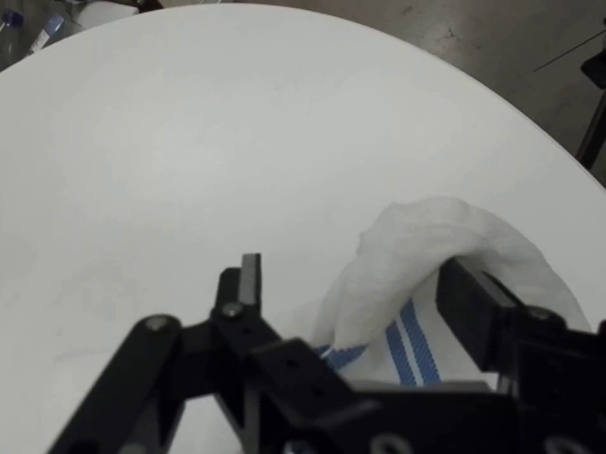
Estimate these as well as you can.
<question>What's the extra depth of point (173, 299) beyond point (461, 402)? A rough figure will do.</question>
<answer>Point (173, 299) is 24 cm farther back.</answer>
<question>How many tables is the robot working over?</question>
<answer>One table</answer>
<question>Find the depth of the towel at (428, 234). A rough figure will do.</question>
<answer>That's 17 cm.</answer>
<question>What distance is point (243, 321) from the camera at? A rough figure will do.</question>
<answer>Roughly 12 cm.</answer>
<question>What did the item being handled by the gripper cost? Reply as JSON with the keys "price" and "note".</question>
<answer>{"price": null, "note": "The photo doesn't show what it cost, so I can't tell."}</answer>
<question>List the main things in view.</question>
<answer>White table, white cloth with blue stripes, black gripper, grey floor</answer>
